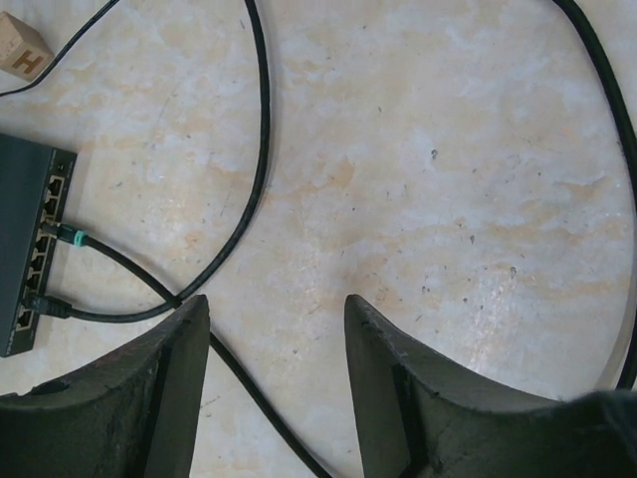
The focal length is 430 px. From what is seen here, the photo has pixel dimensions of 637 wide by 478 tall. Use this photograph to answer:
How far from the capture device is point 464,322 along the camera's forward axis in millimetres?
267

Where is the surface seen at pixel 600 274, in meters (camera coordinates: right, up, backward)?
(0.160, -0.020, -0.254)

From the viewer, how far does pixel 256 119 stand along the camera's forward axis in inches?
11.42

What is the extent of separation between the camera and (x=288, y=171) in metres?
0.286

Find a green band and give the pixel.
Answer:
[81, 236]

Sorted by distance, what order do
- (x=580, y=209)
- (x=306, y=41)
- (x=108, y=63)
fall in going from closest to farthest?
(x=580, y=209)
(x=306, y=41)
(x=108, y=63)

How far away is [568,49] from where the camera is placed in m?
0.258

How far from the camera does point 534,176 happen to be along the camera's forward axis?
26.1 cm

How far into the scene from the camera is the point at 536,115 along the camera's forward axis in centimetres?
26.1

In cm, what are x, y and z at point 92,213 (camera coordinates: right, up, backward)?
(-17.0, 1.9, -31.1)

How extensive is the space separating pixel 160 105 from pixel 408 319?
0.226 m

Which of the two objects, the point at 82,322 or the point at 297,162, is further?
the point at 82,322

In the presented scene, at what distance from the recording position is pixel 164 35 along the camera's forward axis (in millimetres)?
302

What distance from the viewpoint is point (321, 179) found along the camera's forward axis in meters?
0.282

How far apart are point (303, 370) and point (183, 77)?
0.721 ft

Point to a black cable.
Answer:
(253,386)

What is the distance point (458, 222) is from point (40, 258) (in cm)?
29.5

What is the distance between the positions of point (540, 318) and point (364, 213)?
0.393 ft

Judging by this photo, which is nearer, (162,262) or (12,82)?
(162,262)
